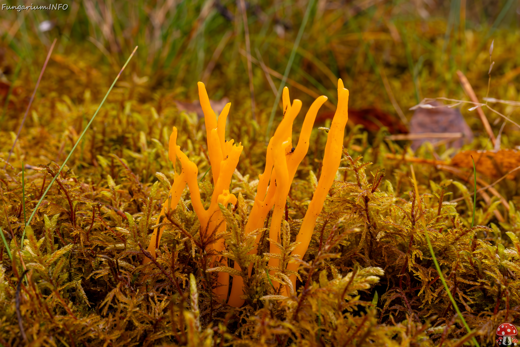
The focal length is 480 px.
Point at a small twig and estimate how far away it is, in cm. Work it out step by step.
Location: (30, 101)
Opposite edges: (4, 168), (54, 38)
Apparent size = sqrt((54 - 4)**2 + (168 - 38)**2) = 139 px
Real size ~ 4.8 cm
Depth = focal length * real size / apparent size = 480 * 4.8 / 139 = 16.6 cm
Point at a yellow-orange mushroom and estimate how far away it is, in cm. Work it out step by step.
Location: (220, 180)
Opposite edges: (203, 83), (219, 297)
Apparent size = sqrt((219 - 203)**2 + (297 - 83)**2) = 215 px
Real size ~ 4.7 cm
Depth = focal length * real size / apparent size = 480 * 4.7 / 215 = 10.5 cm
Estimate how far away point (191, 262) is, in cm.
11.8
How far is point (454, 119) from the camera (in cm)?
21.1
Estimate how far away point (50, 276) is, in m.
0.109
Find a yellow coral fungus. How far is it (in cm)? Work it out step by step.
Location: (265, 192)
Opposite edges: (145, 260), (346, 90)
Apparent size = sqrt((346 - 145)**2 + (260 - 90)**2) = 263 px
Real size ~ 5.8 cm
Depth = focal length * real size / apparent size = 480 * 5.8 / 263 = 10.6 cm
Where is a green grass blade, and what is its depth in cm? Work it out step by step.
Location: (78, 141)
Opposite edges: (22, 237), (136, 46)
Apparent size = sqrt((136 - 22)**2 + (237 - 46)**2) = 222 px
Real size ~ 5.2 cm
Depth = focal length * real size / apparent size = 480 * 5.2 / 222 = 11.2 cm
